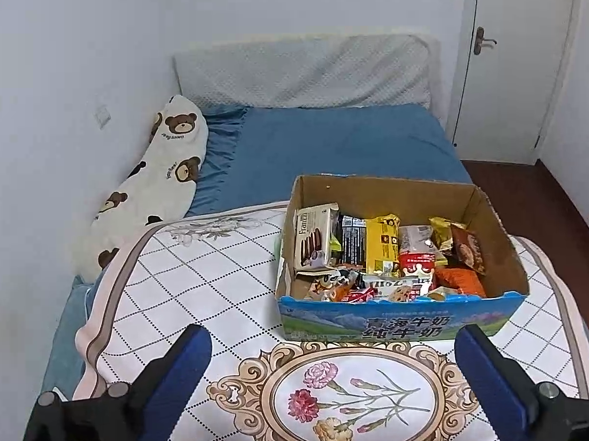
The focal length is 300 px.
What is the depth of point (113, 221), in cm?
86.2
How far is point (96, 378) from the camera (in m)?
0.321
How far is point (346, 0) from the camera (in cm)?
118.8
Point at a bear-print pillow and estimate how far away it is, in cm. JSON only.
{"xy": [153, 181], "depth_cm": 105.4}
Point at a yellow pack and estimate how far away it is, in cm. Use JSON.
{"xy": [381, 244], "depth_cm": 47.2}
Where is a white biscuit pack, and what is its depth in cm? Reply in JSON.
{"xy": [311, 237], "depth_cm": 45.1}
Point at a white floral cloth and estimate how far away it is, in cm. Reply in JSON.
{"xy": [212, 278], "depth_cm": 43.6}
